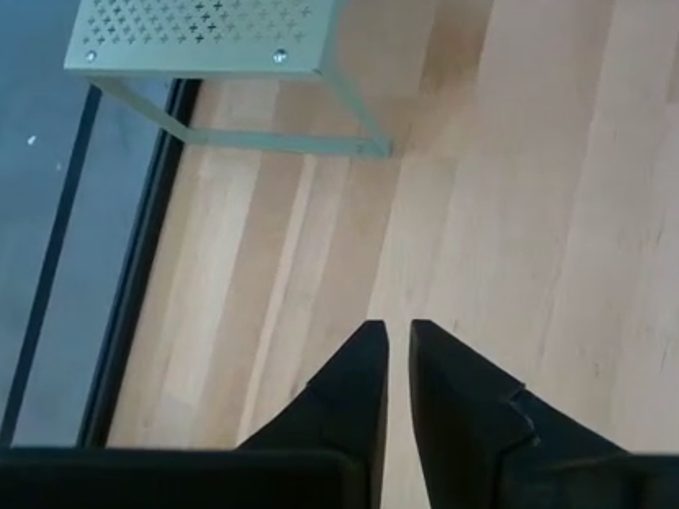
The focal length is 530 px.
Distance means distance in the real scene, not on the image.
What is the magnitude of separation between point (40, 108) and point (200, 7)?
6.225 ft

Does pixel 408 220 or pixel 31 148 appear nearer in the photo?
pixel 408 220

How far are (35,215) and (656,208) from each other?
196.7cm

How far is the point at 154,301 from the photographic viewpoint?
530mm

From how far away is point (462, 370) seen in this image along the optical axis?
81 millimetres

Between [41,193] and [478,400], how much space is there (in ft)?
6.841

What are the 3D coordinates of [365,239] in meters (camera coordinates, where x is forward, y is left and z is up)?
(0.450, -0.023, 0.012)

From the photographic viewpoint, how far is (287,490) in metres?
0.035

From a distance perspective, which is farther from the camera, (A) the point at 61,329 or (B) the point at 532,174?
(A) the point at 61,329

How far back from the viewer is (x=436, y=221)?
1.404 ft

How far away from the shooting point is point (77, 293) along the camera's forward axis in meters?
1.700

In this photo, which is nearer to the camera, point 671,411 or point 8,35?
point 671,411

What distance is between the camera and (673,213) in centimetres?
36.0

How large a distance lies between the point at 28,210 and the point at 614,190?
77.80 inches

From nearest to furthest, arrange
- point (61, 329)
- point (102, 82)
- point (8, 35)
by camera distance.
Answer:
point (102, 82), point (61, 329), point (8, 35)

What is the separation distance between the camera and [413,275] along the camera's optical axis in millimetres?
428

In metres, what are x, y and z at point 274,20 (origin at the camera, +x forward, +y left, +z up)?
(0.334, 0.041, 0.148)

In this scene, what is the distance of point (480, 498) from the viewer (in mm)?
65

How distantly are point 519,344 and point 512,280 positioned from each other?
4.7 cm

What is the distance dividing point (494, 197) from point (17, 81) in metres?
2.197

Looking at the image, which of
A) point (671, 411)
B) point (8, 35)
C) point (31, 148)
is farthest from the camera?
point (8, 35)

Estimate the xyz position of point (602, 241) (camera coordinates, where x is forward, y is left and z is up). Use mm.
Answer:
(375, -188, 9)

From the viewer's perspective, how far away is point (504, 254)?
1.318 ft
